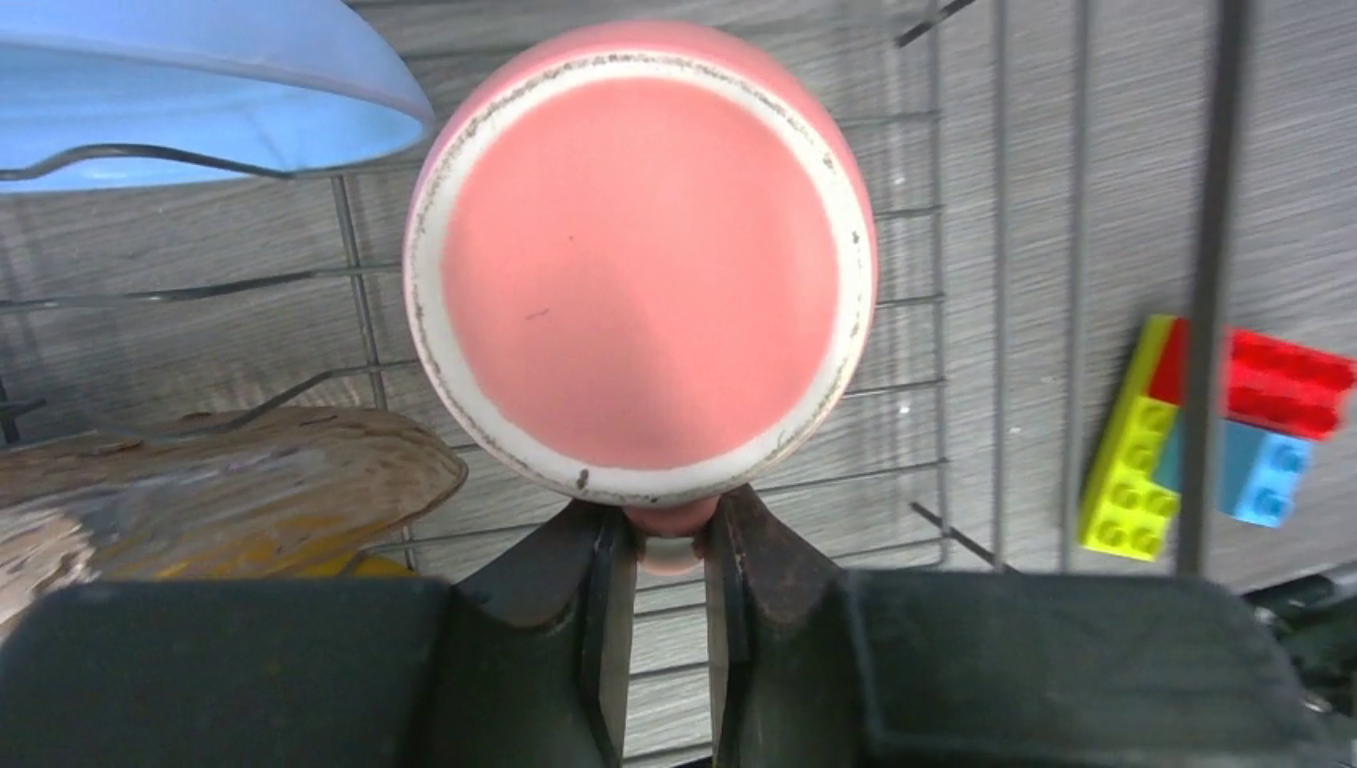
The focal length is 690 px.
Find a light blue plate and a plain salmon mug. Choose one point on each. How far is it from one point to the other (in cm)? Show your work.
Light blue plate: pixel (218, 68), depth ~ 8.3 cm
Plain salmon mug: pixel (642, 236), depth ~ 8.4 cm
Offset in the image plane ~ 5.6 cm
Depth offset = 8.4 - 8.3 = 0.1 cm
Distance = sqrt(offset in the image plane**2 + depth offset**2) = sqrt(5.6**2 + 0.1**2) = 5.6 cm
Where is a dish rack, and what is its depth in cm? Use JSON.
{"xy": [896, 135], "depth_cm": 24.8}
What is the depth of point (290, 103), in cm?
17.6
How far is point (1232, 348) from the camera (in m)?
0.24
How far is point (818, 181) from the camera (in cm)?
8.3
